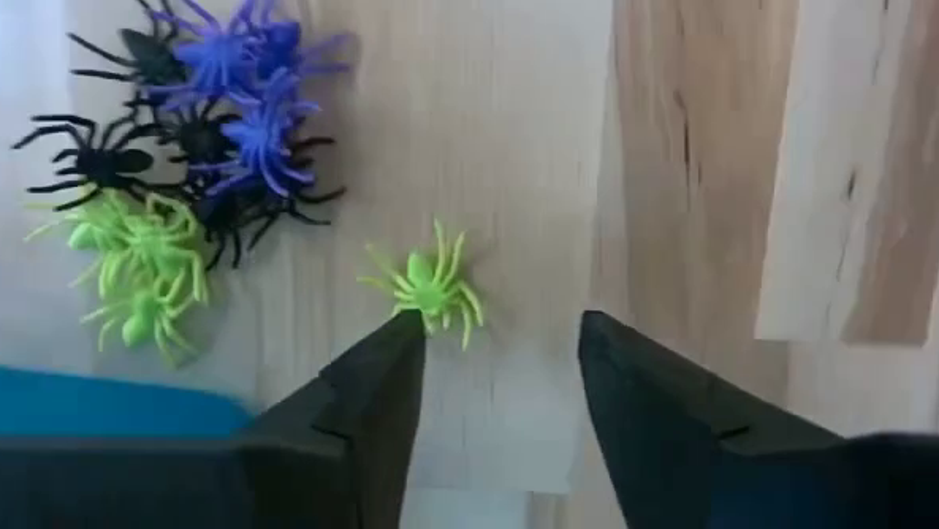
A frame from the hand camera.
If a loop walks image rows from top to bottom, which of the black spider seen at <106, 162> or the purple spider seen at <220, 56> does it hit first?

The purple spider

If the purple spider seen at <220, 56> were dragged vertically to the bottom of the photo, would the bottom-right quarter contain it?

No

